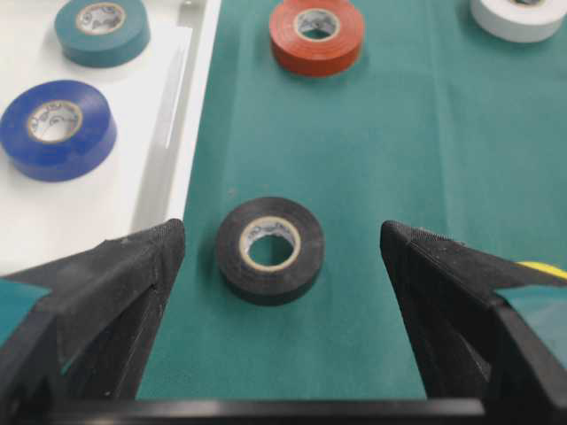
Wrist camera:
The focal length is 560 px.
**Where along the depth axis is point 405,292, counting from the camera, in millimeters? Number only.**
146

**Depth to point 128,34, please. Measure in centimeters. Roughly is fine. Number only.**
42

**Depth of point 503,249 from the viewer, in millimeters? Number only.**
355

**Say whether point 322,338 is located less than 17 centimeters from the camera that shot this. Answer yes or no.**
No.

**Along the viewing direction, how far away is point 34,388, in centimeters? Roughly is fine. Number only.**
9

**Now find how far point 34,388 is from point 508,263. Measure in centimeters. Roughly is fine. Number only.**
10

